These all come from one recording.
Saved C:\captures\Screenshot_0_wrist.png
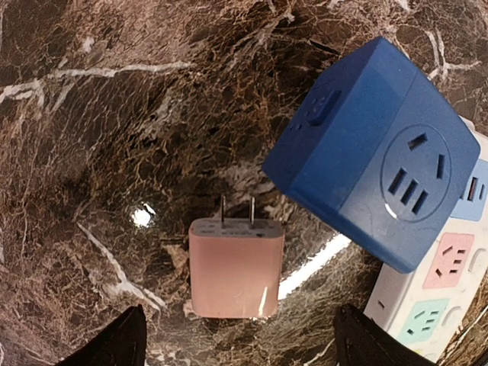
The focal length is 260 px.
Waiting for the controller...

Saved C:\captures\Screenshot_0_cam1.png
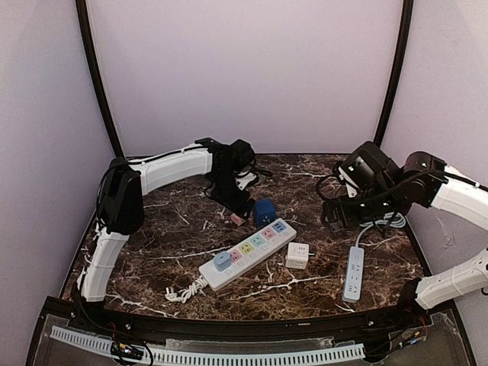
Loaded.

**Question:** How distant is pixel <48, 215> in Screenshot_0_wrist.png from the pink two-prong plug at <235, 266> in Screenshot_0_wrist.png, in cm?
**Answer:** Just about 11.6 centimetres.

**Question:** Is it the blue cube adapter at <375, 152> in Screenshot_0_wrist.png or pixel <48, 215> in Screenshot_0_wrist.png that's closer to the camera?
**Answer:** It's the blue cube adapter at <375, 152> in Screenshot_0_wrist.png.

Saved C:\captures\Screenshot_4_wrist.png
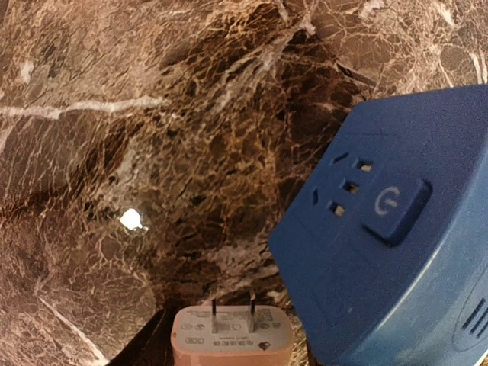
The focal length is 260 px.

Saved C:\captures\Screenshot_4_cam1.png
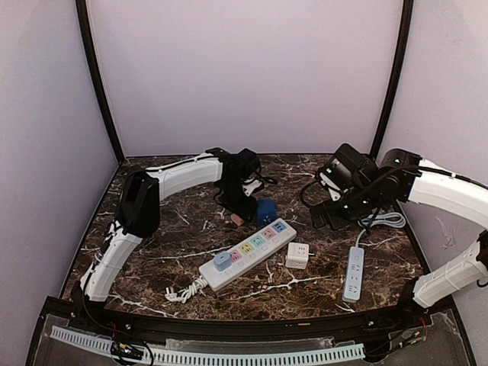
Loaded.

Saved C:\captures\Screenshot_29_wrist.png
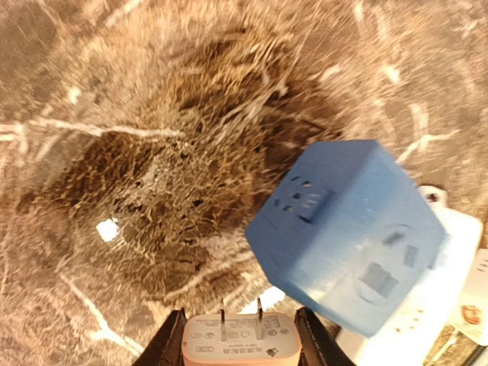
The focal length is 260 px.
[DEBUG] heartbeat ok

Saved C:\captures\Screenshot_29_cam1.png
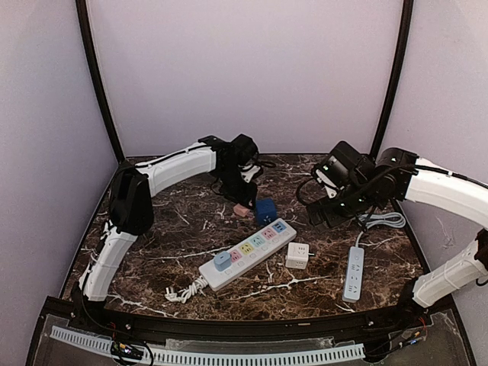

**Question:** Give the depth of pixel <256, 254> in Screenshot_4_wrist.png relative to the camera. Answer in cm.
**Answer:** About 9.2 centimetres.

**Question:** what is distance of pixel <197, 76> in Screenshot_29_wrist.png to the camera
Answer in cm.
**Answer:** That's 12.0 centimetres.

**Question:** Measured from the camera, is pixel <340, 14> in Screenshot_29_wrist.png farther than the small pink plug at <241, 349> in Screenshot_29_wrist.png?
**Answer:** yes

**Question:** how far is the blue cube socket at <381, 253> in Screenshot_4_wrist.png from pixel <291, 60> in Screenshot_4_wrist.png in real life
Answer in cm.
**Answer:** Approximately 6.7 centimetres.

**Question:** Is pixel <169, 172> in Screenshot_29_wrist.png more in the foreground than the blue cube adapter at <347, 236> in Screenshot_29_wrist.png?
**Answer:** no

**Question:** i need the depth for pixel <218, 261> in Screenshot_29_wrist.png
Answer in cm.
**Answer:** I'd say 13.3 centimetres.

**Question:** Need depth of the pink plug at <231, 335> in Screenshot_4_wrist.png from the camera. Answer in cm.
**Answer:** Close to 7.7 centimetres.

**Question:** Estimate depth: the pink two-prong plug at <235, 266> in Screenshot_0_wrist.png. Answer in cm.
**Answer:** Estimated at 10.7 centimetres.

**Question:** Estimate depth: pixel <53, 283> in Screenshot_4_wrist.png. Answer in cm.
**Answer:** It's roughly 9.0 centimetres from the lens.

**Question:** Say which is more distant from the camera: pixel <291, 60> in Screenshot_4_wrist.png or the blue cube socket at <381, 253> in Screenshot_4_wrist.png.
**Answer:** Looks like pixel <291, 60> in Screenshot_4_wrist.png.

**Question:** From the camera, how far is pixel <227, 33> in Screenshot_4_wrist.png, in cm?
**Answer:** That's 7.7 centimetres.

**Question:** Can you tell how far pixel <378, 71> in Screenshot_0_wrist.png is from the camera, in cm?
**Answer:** I'd say 6.3 centimetres.

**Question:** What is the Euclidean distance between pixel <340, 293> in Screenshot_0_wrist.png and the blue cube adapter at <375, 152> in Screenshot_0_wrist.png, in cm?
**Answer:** My estimate is 10.9 centimetres.

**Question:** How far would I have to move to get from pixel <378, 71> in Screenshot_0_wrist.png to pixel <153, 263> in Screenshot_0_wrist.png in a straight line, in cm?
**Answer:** About 13.6 centimetres, straight-line.

